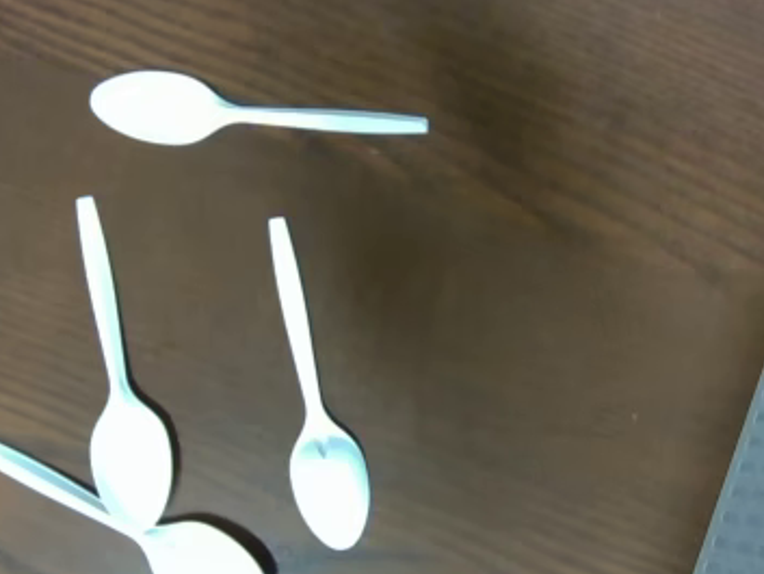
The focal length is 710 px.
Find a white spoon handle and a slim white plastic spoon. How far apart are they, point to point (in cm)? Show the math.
White spoon handle: at (87, 217), depth ≈ 35.3 cm
Slim white plastic spoon: at (206, 572), depth ≈ 33.7 cm
Difference in the image plane ≈ 18.6 cm
Depth difference = 35.3 − 33.7 = 1.6 cm
Total distance = √(difference in the image plane² + depth difference²) = √(18.6² + 1.6²) = 18.7 cm
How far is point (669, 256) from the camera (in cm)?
38.0
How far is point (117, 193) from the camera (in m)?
0.36
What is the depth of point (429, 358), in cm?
36.2
